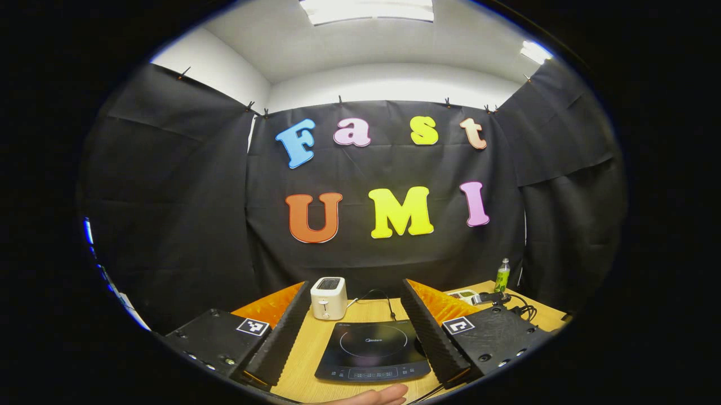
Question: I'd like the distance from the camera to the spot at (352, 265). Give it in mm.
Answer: About 911 millimeters.

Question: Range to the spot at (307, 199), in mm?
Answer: About 968 millimeters.

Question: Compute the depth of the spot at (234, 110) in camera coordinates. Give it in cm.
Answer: About 84.0 centimeters.

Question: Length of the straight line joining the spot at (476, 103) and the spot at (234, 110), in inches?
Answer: About 80.7 inches.

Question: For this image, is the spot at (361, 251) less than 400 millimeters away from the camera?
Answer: No.

